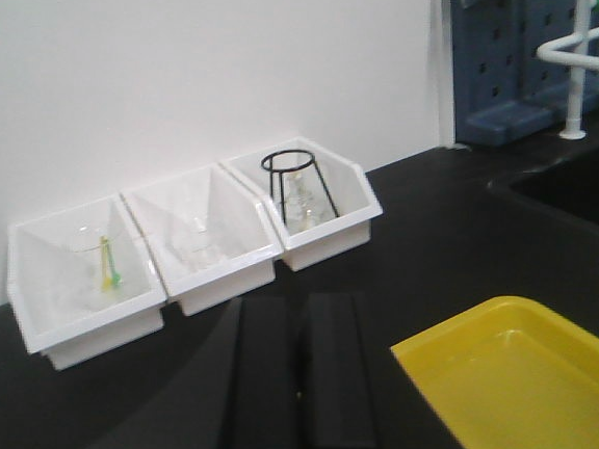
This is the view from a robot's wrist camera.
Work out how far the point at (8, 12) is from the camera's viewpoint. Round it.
62 centimeters

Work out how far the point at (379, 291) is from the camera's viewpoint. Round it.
65 centimeters

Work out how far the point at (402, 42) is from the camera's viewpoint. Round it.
90 centimeters

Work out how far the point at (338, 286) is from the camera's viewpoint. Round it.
67 centimeters

